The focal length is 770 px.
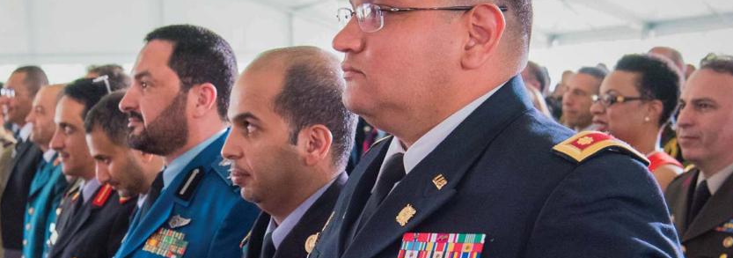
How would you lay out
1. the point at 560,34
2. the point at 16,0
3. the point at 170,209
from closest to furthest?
the point at 170,209 → the point at 560,34 → the point at 16,0

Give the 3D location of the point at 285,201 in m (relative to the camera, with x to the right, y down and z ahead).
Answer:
(-0.21, 0.19, 1.98)

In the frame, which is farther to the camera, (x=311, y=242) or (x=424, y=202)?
(x=311, y=242)

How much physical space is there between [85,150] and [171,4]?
16.9 metres

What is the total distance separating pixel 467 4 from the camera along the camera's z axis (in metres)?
1.28

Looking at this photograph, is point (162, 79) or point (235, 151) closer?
point (235, 151)

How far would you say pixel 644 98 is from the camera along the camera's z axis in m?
3.35

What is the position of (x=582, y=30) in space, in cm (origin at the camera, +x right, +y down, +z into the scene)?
(369, -169, 1362)

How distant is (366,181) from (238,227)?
861mm

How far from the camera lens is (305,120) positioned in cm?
200

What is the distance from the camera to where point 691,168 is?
315 cm

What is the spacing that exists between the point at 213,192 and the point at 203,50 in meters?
0.59

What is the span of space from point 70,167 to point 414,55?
2.51 m

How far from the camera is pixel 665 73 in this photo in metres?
3.40

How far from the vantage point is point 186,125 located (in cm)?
259

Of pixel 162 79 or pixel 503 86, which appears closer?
pixel 503 86

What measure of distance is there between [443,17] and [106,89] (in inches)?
113

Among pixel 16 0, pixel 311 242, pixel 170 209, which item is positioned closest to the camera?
pixel 311 242

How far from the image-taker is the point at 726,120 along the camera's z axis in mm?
2885

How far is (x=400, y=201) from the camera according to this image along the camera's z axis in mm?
1251

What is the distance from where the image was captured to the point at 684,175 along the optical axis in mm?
3141

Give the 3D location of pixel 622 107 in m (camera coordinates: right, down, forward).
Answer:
(1.07, -0.09, 3.35)

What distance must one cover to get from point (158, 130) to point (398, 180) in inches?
54.4
